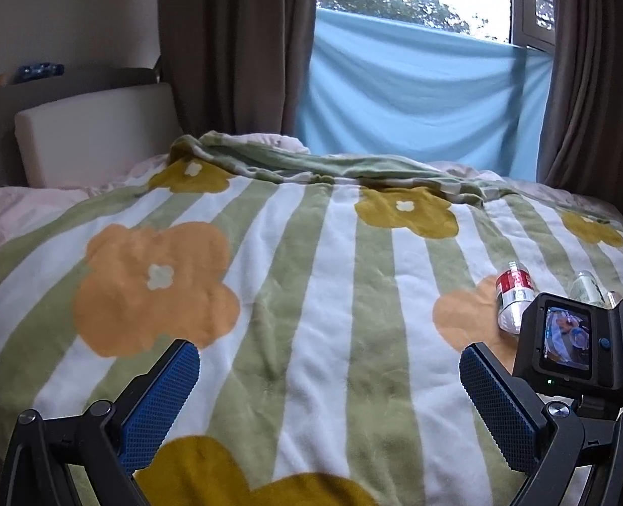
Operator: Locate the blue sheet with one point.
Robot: [422, 93]
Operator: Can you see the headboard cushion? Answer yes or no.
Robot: yes
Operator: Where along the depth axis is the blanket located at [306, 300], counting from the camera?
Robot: 40.9 cm
